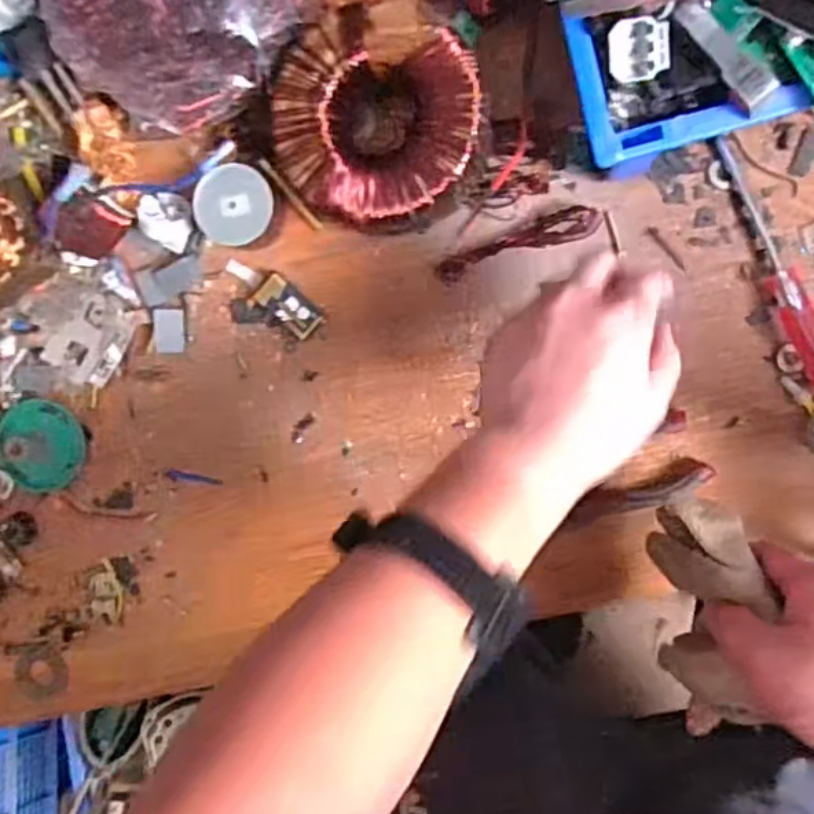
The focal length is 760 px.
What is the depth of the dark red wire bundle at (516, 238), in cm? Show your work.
Edge pixels: (435, 269), (601, 213)
True size ≈ 11.5 cm
Apparent size = sqrt((601 - 435)^2 + (269 - 213)^2) = 175 px
Distance from the camera = focal length * true size / apparent size = 760 * 11.5 / 175 = 49.9 cm
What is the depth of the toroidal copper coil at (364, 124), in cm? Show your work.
Edge pixels: (270, 123), (482, 123)
True size ≈ 13.3 cm
Apparent size = 482 - 270 = 212 px
Distance from the camera = focal length * true size / apparent size = 760 * 13.3 / 212 = 47.7 cm
